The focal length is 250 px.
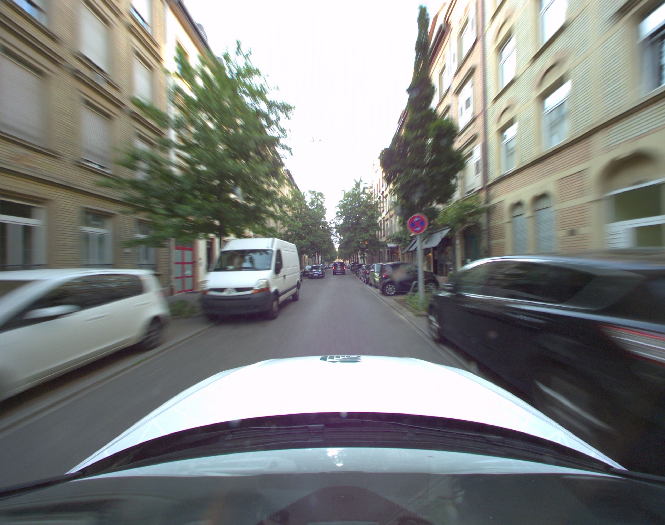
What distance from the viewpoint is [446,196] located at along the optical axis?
25.9 ft

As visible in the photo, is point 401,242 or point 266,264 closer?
point 266,264

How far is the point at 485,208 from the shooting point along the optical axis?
10.8 metres

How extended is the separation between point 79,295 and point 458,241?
1442cm

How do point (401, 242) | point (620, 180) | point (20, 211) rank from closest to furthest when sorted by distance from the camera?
point (620, 180), point (20, 211), point (401, 242)

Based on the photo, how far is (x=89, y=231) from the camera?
856cm

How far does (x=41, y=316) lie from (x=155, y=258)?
991cm

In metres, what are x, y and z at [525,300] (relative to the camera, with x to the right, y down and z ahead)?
(1.91, 0.39, 2.51)

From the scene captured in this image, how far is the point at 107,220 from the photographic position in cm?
924

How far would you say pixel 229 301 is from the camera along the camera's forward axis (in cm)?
635

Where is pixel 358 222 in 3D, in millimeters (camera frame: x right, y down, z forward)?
(2555, -4628, 30272)

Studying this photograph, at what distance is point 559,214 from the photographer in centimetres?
742

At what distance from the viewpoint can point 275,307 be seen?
23.2ft

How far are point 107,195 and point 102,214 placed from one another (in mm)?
672

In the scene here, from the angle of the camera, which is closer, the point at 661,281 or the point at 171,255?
the point at 661,281

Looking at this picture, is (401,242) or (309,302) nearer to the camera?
(309,302)

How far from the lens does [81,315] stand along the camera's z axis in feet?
10.9

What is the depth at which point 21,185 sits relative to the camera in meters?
6.56

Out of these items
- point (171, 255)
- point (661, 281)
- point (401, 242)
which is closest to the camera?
point (661, 281)

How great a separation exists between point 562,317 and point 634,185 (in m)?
6.59

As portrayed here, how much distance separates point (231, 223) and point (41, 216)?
508cm

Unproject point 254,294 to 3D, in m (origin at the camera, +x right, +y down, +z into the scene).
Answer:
(-2.14, 0.86, 6.43)

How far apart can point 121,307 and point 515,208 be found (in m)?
11.9
